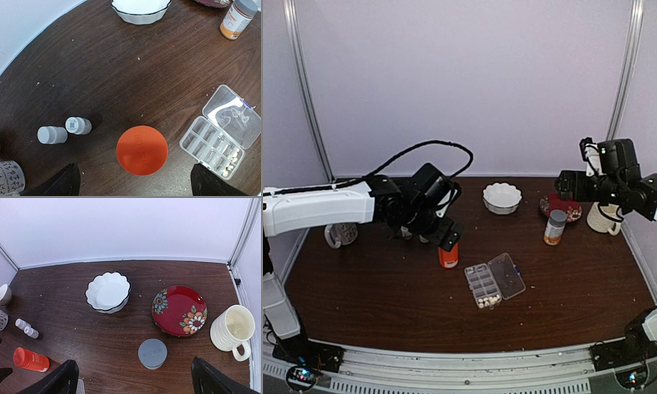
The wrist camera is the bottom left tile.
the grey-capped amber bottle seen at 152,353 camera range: 226 millimeters
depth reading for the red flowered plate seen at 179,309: 373 millimeters
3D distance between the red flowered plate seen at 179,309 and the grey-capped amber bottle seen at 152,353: 186 millimeters
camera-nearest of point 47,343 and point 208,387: point 208,387
